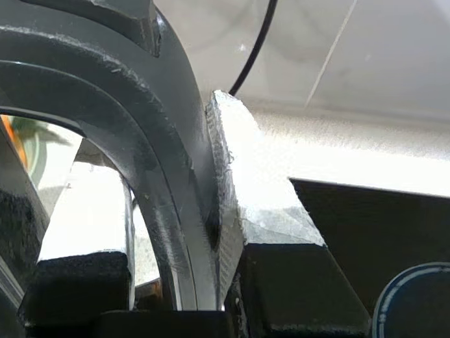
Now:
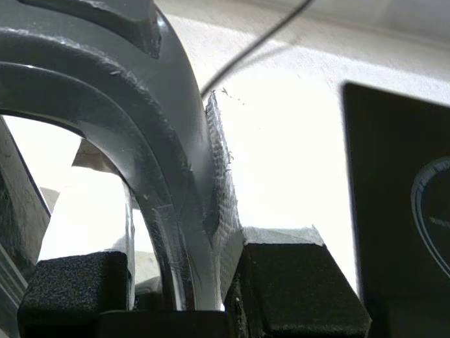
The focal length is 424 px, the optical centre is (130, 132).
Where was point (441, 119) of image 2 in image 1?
[397, 208]
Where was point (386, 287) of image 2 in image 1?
out of view
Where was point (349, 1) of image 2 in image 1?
[274, 87]
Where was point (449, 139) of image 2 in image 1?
[408, 234]
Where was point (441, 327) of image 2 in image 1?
out of view
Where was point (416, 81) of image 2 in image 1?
[365, 160]
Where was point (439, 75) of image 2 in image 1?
[388, 151]
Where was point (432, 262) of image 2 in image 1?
out of view
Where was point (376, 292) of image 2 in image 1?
out of view
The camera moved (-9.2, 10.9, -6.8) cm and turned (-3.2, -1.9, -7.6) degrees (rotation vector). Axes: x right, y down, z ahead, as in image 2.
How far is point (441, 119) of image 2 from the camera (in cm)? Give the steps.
Same point in image 1: (397, 208)
Lens distortion: small
Corrected for the turn = (397, 208) rotated by (3.2, 1.9, 7.6) degrees = (403, 221)
Parallax in y = 221 - 119 = 102 px
Pixels from centre = 221 - 132 = 89 px
Depth = (focal length * move down - pixels from centre * move ahead) / parallax = (424 * 10.9 - 89 * (-6.8)) / 102 = (4621.6 - (-605.2)) / 102 = 5226.8 / 102 = 51.2 cm
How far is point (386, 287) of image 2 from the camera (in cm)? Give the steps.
Same point in image 1: out of view, so can't triangulate
Depth ~ 36.7 cm
